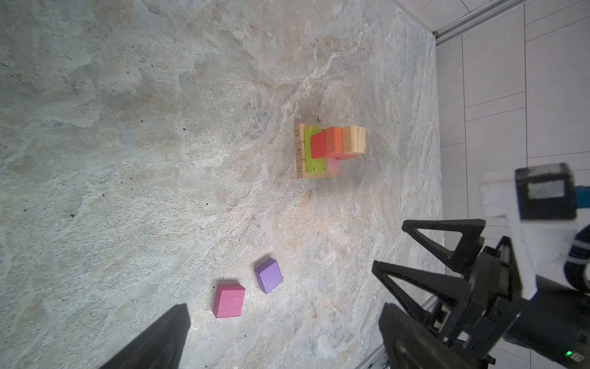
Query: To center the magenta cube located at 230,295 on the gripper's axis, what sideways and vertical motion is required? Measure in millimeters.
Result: It's 60 mm to the left and 114 mm down.
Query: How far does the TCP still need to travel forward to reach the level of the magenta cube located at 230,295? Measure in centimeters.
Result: About 10.5 cm.
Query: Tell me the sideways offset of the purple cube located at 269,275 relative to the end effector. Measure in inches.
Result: From here, 0.7 in to the left.
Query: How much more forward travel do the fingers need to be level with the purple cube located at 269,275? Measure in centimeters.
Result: Estimated 13.7 cm.
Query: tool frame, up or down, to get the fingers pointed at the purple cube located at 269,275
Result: To aim directly at the purple cube located at 269,275, the end effector must shift, in its own frame, down.
